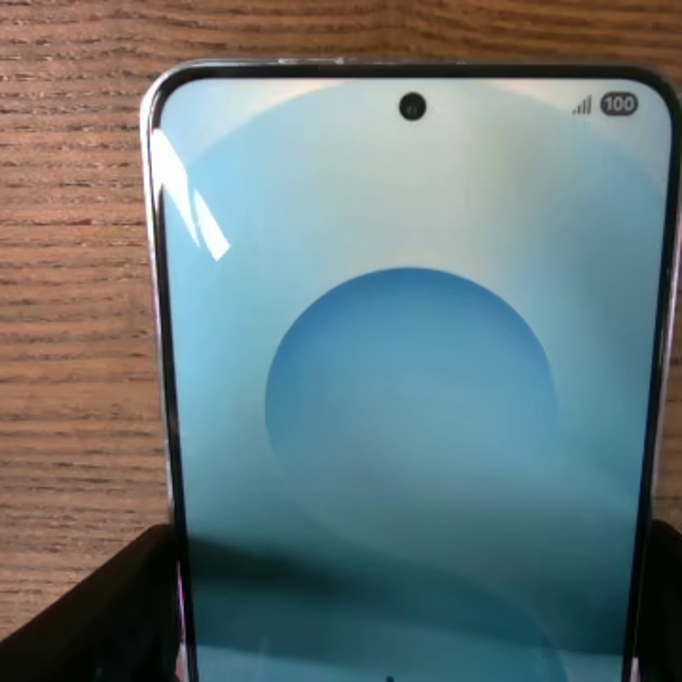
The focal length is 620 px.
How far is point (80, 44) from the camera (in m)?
0.084
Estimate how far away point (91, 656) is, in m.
0.058
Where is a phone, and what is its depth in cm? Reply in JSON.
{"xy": [415, 215], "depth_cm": 8.2}
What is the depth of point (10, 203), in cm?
8.8
